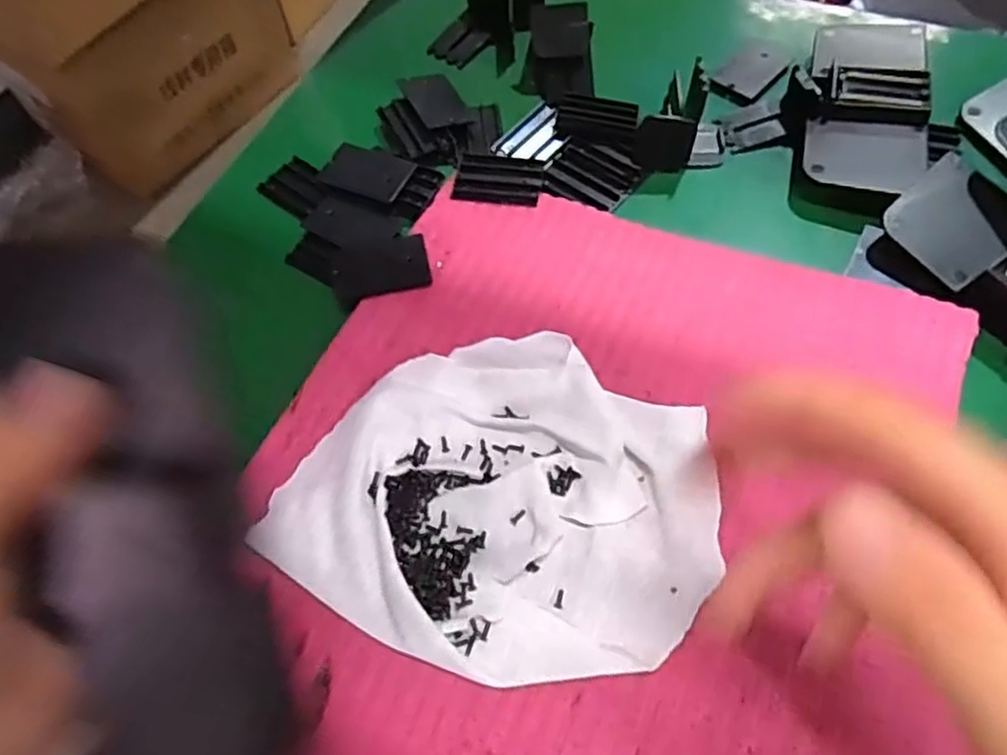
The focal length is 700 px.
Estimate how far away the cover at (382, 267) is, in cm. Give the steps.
Endpoints: (331, 285), (427, 255)
Real span ≈ 5.8 cm
Span in pixels = √((427 − 331)² + (285 − 255)²) = 101 px
Depth = focal length × real span ÷ span in pixels = 700 × 5.8 ÷ 101 = 40.2 cm
